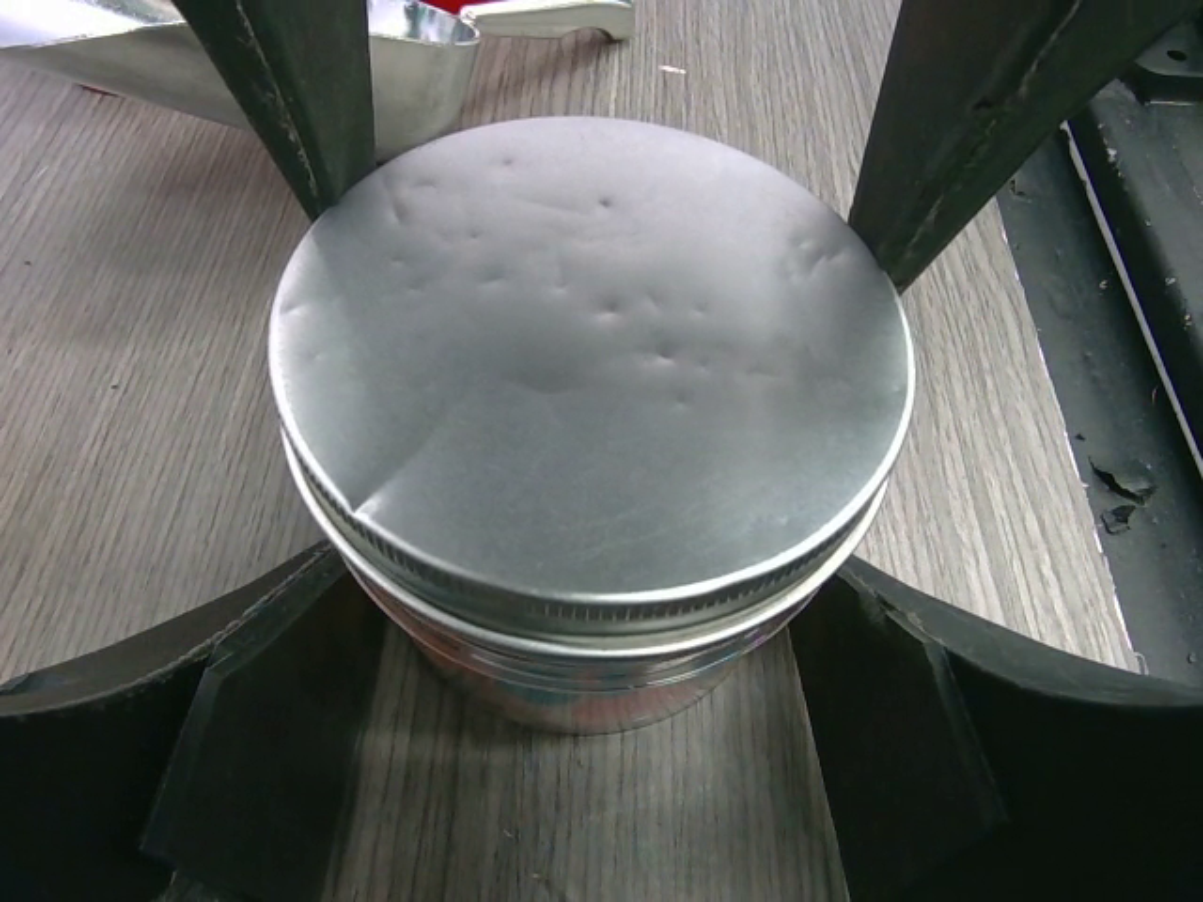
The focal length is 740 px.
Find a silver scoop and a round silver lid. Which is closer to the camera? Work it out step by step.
Silver scoop: at (132, 47), depth: about 14.0 cm
Round silver lid: at (594, 371), depth: about 8.8 cm
Compare the depths: 8.8 < 14.0
Closer: round silver lid
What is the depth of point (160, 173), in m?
0.209
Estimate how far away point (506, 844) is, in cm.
12.9
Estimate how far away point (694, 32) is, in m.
0.252
